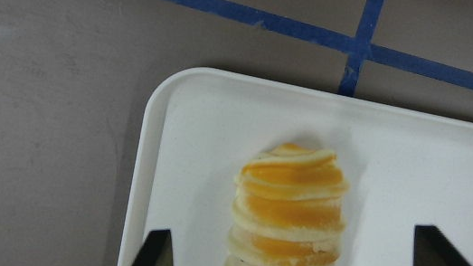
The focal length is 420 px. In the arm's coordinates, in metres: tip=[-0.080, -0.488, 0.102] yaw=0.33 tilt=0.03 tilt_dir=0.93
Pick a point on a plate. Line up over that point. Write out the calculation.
Plate: at (471, 179)
Where the gripper would land: (278, 183)
Offset right in the image ≈ 0.123 m
Offset up in the image ≈ -0.012 m
Image right, in the arm's axes = (cos(yaw), sin(yaw)) = (cos(0.33), sin(0.33)) = (0.946, 0.324)
Image up, in the arm's axes = (-sin(yaw), cos(yaw)) = (-0.324, 0.946)
Move = offset right · image right + offset up · image up = 0.123 · (0.946, 0.324) + (-0.012) · (-0.324, 0.946) = (0.120, 0.028) m
New position = tip + move = (-0.080, -0.488) + (0.120, 0.028) = (0.040, -0.460) m
Distance to move = √(0.120² + 0.028²) = 0.123 m
Lined up before the move (within 0.02 m)? 0.123 ≥ 0.02, so no
